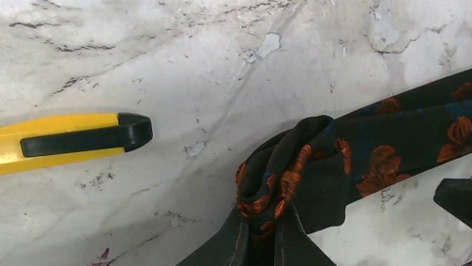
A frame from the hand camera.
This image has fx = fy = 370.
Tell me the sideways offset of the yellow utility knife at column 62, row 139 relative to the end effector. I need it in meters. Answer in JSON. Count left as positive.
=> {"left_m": 0.063}
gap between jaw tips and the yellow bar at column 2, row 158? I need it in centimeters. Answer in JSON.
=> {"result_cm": 9.0}
